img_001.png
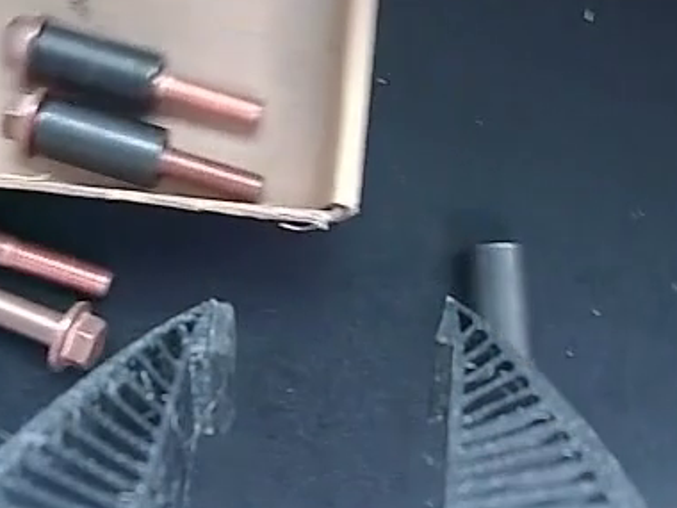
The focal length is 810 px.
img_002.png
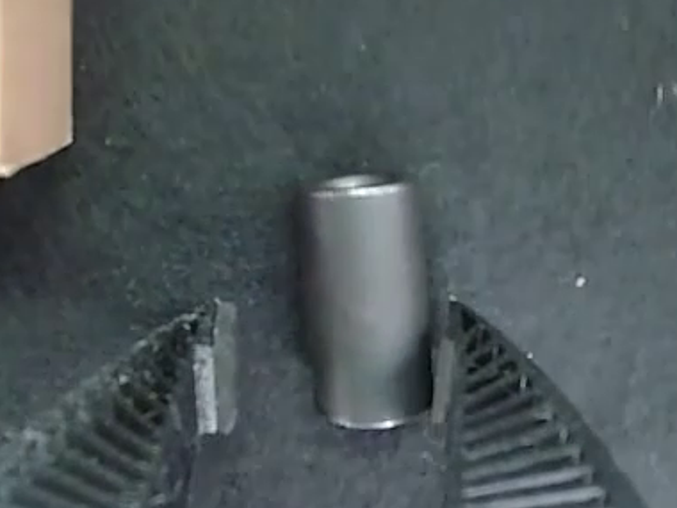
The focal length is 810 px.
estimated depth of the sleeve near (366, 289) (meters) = 0.132
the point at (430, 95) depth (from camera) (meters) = 0.140
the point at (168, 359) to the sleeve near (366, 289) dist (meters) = 0.034
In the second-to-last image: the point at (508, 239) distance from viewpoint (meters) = 0.255
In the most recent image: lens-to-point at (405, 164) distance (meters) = 0.142
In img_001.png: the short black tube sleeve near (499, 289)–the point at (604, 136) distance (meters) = 0.064
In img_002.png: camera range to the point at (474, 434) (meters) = 0.104
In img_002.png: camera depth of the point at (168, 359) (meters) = 0.118
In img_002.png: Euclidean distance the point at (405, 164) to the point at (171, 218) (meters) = 0.042
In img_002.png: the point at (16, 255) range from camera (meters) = 0.139
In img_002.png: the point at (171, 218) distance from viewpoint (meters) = 0.140
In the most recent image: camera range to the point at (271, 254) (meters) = 0.144
